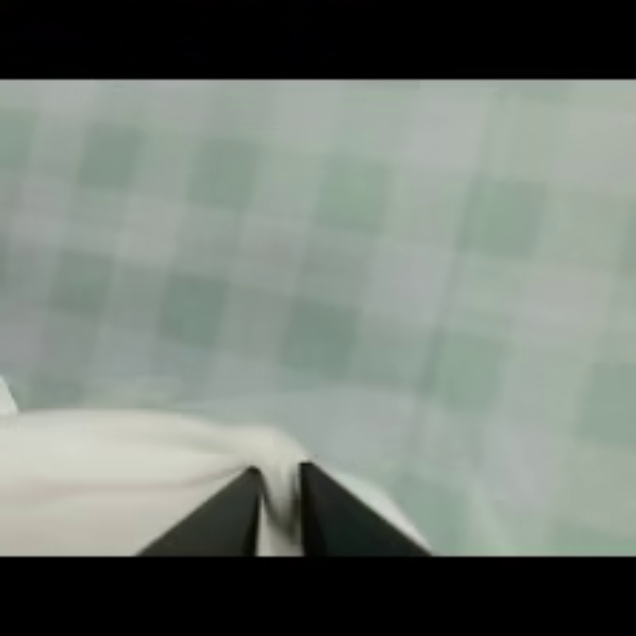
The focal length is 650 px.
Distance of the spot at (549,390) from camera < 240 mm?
no

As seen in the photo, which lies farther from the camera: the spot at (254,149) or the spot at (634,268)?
the spot at (254,149)

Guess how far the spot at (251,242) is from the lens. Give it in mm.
approximately 381 mm

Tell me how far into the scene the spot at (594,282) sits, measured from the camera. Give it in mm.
approximately 329 mm

